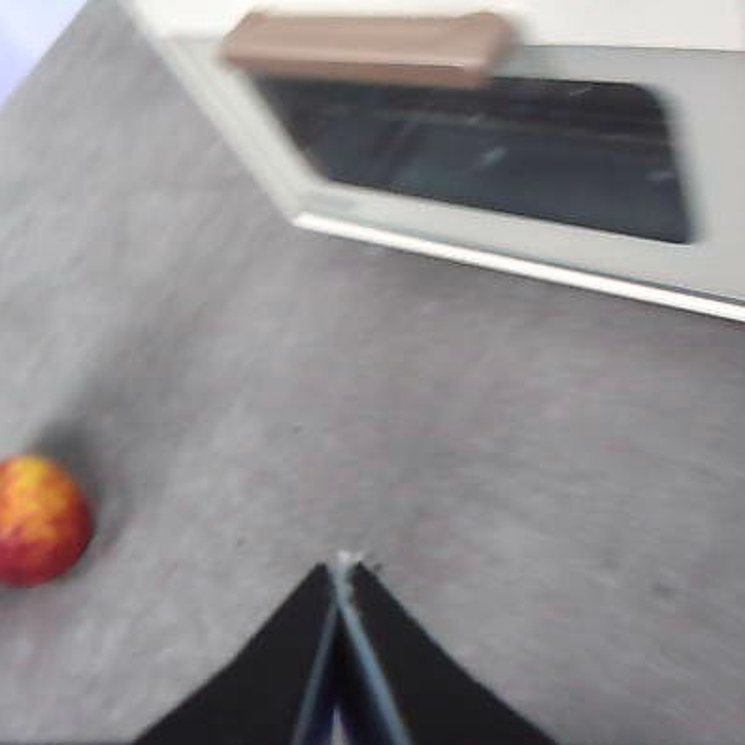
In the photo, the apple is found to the left of the gripper.
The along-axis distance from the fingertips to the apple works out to 30.4 centimeters.
